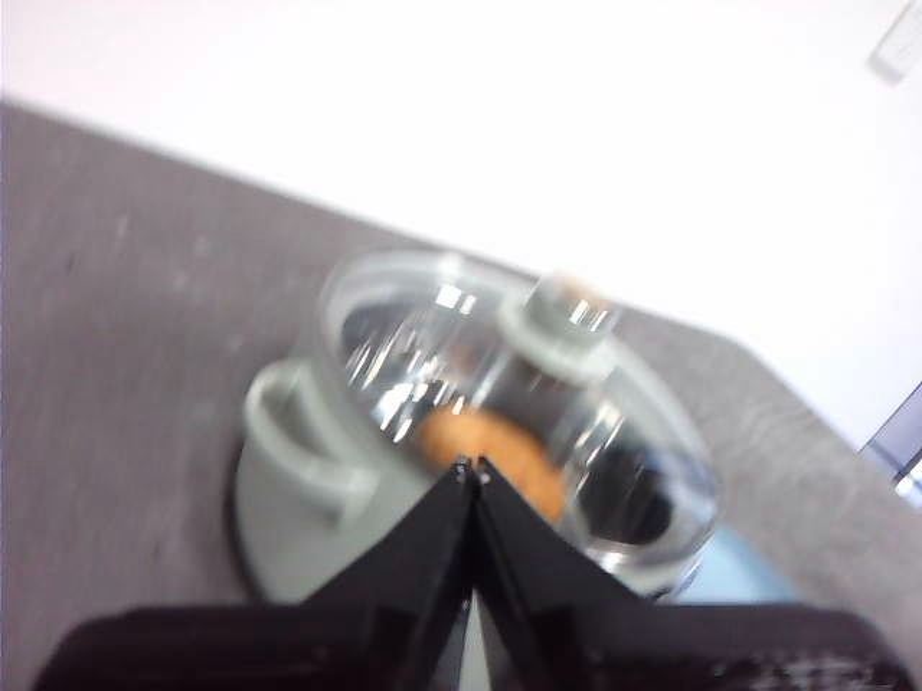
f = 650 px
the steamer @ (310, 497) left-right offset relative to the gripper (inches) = left: 2.8
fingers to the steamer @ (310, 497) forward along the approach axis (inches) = 5.0
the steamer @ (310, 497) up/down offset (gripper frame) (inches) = down: 3.5
